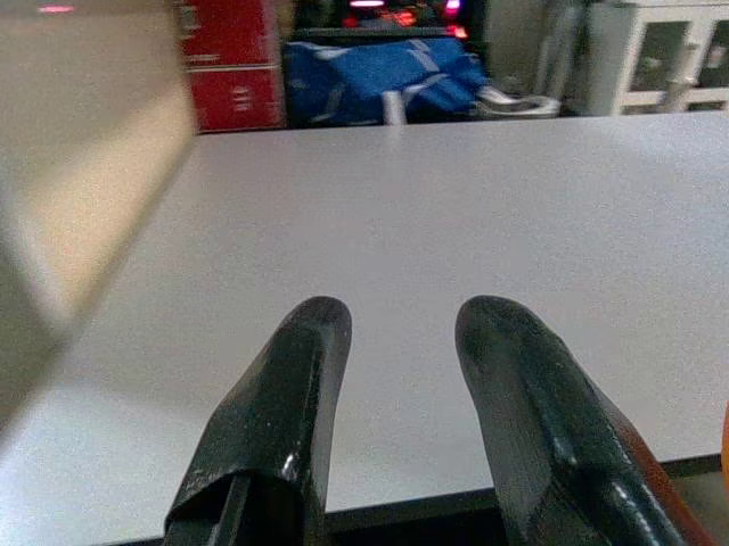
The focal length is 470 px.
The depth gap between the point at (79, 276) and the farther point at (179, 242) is 77 millimetres.
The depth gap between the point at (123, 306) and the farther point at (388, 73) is 503 millimetres.
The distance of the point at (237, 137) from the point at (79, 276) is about 484 millimetres.
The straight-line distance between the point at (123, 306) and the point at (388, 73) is 676 millimetres.
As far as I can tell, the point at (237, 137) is 794 millimetres from the camera.
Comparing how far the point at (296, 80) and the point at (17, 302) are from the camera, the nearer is the point at (17, 302).
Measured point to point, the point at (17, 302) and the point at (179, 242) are 153 millimetres apart.
